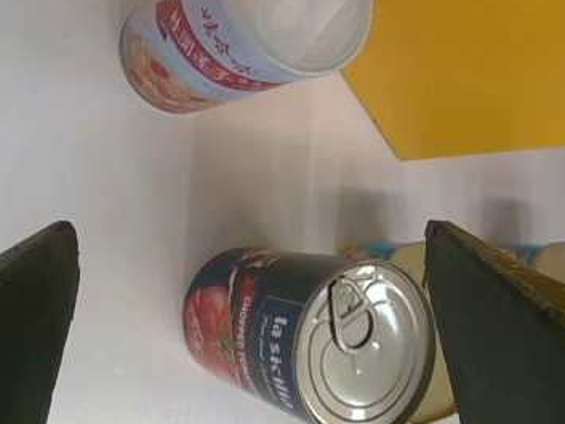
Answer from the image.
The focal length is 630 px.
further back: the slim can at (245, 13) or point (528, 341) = the slim can at (245, 13)
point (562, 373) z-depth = 8.4 cm
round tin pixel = (327, 343)
